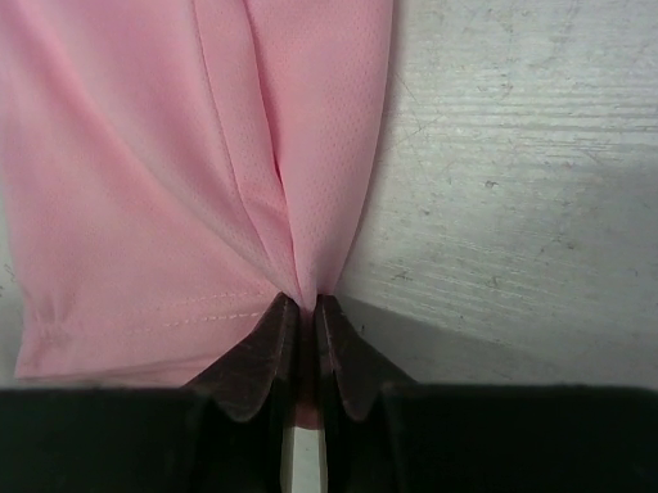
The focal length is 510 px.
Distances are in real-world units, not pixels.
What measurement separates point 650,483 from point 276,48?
14.1 centimetres

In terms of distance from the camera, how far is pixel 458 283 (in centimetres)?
13.3

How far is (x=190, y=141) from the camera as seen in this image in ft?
0.530

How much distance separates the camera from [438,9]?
0.129m

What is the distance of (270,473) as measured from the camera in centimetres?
7.1

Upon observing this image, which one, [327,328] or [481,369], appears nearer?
[327,328]

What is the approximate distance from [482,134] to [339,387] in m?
0.078

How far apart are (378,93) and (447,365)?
0.075m

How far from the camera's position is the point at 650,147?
110 millimetres

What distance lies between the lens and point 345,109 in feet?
0.446

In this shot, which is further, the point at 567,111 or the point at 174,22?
the point at 174,22

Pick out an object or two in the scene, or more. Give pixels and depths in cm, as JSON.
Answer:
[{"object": "pink t-shirt", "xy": [157, 122], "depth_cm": 16.8}]

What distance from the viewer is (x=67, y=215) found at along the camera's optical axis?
0.197m

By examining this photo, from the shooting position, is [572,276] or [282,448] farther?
[572,276]

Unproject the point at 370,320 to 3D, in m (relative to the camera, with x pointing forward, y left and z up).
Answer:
(0.146, -0.012, -0.021)

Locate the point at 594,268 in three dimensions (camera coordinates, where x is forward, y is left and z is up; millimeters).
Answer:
(118, -61, -5)

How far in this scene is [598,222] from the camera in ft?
0.382

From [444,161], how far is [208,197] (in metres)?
0.073
